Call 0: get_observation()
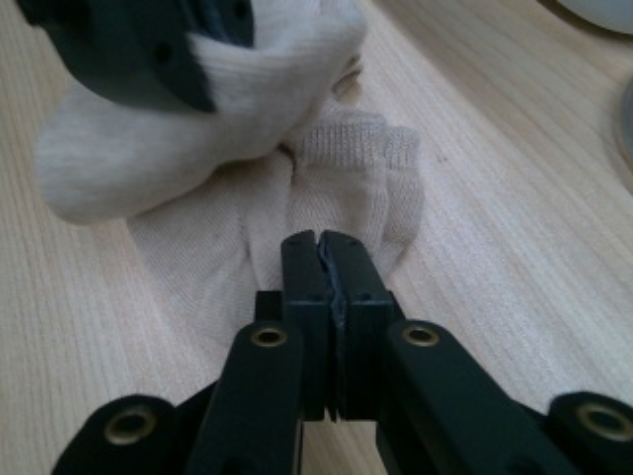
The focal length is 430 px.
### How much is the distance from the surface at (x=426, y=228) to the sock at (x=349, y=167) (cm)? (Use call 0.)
Approximately 2.9 centimetres.

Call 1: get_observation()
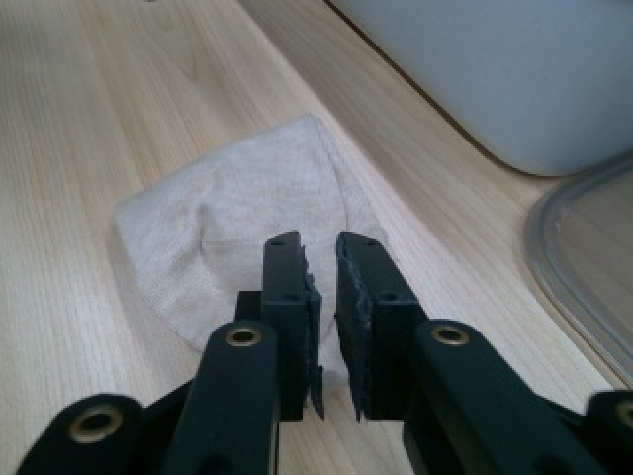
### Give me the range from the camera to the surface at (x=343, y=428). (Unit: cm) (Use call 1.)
Around 13.4 centimetres.

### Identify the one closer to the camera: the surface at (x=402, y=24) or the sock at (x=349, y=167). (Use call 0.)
Should be the sock at (x=349, y=167).

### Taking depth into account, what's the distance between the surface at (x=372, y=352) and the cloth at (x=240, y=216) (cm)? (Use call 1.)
Around 8.0 centimetres, point to point.

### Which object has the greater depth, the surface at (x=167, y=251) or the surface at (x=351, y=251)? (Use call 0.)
Probably the surface at (x=167, y=251).

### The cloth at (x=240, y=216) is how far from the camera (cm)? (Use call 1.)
Close to 13.7 centimetres.

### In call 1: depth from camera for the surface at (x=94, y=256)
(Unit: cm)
16.1 centimetres from the camera.

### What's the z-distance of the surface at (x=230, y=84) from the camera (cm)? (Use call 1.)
21.7 centimetres.

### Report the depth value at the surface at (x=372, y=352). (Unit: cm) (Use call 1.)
6.9 centimetres.

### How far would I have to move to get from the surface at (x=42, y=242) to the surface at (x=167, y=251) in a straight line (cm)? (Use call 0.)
5.0 centimetres or so.

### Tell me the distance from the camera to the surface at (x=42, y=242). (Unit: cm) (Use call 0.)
12.4 centimetres from the camera.

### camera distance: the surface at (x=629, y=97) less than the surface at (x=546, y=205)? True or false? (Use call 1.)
true

